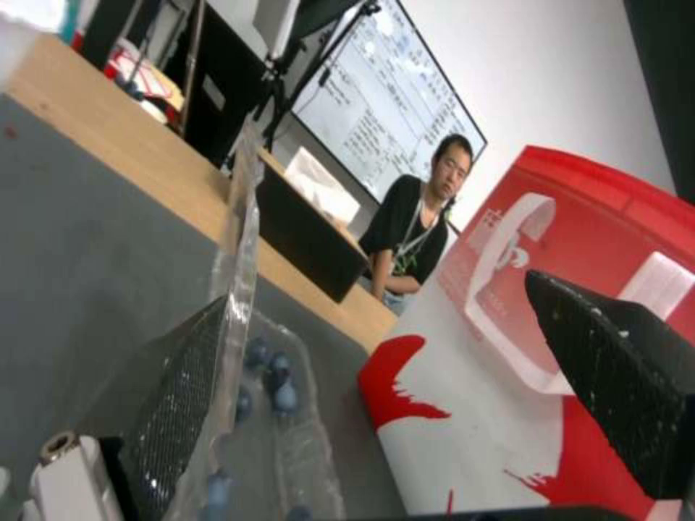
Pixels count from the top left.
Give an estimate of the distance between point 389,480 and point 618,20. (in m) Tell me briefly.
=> Roughly 3.60 m.
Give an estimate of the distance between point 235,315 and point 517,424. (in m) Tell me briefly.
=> Roughly 0.24 m.
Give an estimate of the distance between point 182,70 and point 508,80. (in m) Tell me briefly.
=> Roughly 2.35 m.
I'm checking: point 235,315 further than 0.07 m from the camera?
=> Yes.
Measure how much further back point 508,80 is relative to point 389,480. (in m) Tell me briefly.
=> Estimated 2.39 m.
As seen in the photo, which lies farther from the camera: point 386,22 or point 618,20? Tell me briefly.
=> That would be point 618,20.
